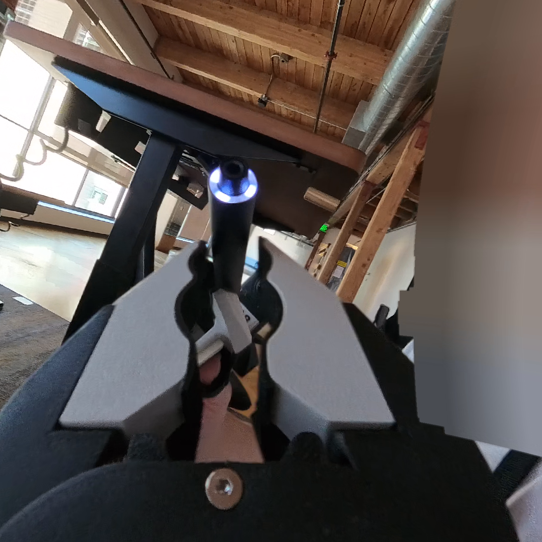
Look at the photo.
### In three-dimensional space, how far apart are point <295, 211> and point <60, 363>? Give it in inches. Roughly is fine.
41

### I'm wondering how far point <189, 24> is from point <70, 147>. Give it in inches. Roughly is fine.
95

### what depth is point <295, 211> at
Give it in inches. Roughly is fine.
43

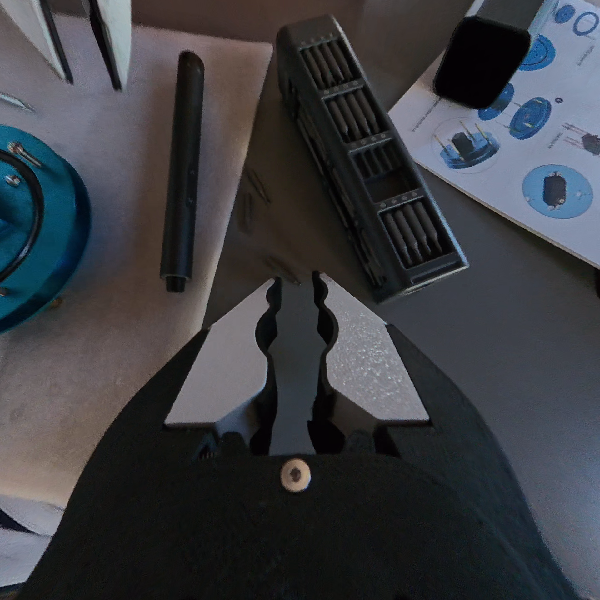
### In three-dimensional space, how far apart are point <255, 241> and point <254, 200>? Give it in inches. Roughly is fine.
1

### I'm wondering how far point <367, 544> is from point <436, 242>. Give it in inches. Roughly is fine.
5

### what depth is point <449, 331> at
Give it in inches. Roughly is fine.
6

